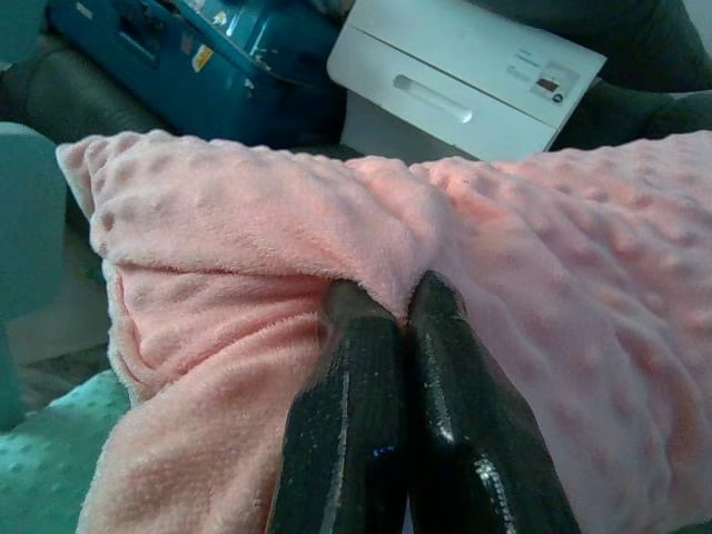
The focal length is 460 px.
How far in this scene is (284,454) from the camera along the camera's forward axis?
0.06 metres

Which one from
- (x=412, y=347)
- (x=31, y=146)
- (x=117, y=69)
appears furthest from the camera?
(x=117, y=69)

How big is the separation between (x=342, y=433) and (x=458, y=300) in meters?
0.04

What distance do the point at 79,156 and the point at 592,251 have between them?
204mm

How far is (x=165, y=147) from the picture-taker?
161 mm

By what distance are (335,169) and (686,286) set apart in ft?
0.47

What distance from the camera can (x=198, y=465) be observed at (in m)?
0.08

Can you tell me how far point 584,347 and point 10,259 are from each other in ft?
1.61

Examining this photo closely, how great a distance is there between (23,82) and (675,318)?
1.19m

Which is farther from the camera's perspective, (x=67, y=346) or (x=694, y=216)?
(x=67, y=346)

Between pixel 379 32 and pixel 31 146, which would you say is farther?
pixel 379 32

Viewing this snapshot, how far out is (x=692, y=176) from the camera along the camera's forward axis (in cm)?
22.9

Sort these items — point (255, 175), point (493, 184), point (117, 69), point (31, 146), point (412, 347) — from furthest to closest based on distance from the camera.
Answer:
1. point (117, 69)
2. point (31, 146)
3. point (493, 184)
4. point (255, 175)
5. point (412, 347)

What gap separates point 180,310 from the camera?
0.384 ft

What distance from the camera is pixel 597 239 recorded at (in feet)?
0.57

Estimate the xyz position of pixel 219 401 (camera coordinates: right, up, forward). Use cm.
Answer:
(-2.7, -2.6, 8.9)

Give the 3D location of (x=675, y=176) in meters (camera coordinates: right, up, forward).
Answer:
(0.168, 0.049, 0.232)

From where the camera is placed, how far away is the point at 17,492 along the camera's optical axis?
43.3cm

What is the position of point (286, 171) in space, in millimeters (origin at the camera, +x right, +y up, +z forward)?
(-20, 29, 131)

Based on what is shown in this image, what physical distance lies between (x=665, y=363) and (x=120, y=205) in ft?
0.60

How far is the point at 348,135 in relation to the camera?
869 mm

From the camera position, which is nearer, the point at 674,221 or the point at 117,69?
the point at 674,221

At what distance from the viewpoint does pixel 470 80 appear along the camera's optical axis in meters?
0.70
